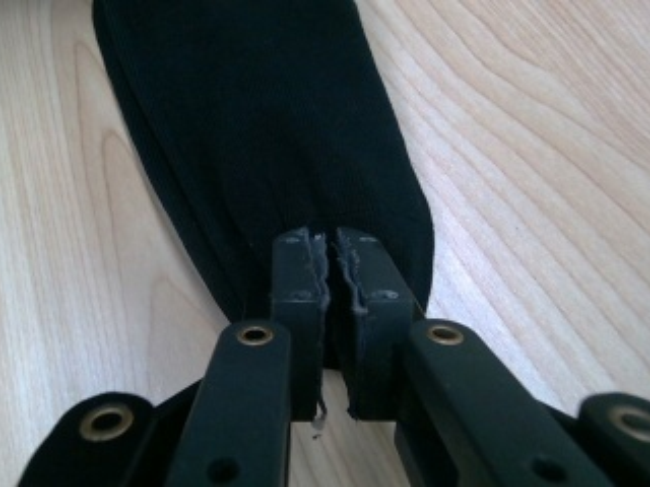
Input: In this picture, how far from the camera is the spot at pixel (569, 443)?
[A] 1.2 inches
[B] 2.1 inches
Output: B
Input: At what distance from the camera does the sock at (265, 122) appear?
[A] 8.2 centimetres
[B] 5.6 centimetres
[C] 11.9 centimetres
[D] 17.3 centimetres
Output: C
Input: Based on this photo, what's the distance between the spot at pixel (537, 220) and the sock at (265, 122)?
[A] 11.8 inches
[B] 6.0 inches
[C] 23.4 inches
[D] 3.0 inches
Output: D
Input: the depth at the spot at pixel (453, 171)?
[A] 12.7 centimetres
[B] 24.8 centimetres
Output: A
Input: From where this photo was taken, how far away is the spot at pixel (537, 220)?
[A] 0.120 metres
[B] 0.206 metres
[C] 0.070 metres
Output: A
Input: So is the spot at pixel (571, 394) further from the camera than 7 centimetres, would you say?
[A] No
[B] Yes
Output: B
